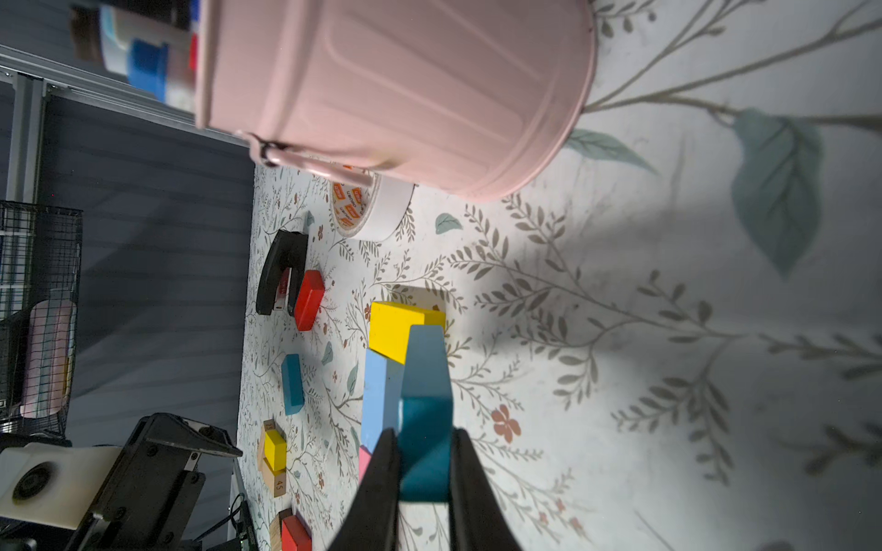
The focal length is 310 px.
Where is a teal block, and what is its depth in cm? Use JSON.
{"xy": [427, 391], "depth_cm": 8.4}
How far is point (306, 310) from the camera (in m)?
0.332
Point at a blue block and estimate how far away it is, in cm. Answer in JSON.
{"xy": [292, 381], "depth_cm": 36.6}
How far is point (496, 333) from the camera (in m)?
0.143
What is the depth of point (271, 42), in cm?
6.7
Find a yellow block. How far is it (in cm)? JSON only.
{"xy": [393, 318], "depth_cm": 18.7}
